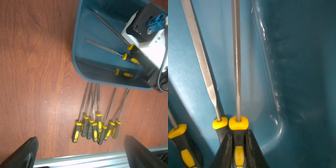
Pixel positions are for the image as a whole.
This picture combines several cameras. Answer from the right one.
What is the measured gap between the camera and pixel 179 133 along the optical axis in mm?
87

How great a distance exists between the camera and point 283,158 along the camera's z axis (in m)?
0.131

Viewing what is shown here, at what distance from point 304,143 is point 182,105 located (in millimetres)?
140

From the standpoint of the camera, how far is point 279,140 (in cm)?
14.5

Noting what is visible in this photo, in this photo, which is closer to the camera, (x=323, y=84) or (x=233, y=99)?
(x=323, y=84)

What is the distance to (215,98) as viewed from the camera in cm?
9.9

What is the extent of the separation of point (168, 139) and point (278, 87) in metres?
0.135

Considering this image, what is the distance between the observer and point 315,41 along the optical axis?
0.226 ft

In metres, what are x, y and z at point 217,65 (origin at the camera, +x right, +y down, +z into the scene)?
(-0.035, -0.018, 0.093)

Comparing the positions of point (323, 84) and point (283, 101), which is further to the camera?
point (283, 101)

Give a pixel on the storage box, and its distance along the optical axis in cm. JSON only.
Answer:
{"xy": [298, 72], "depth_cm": 9.1}

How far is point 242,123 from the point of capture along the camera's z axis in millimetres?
87

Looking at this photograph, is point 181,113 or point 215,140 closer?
point 181,113

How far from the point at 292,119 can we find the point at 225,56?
0.348 ft

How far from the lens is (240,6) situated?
8.6 centimetres

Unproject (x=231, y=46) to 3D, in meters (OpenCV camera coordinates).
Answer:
(-0.021, -0.035, 0.092)

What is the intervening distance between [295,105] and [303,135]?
3.3 cm

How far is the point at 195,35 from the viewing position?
7.9 centimetres
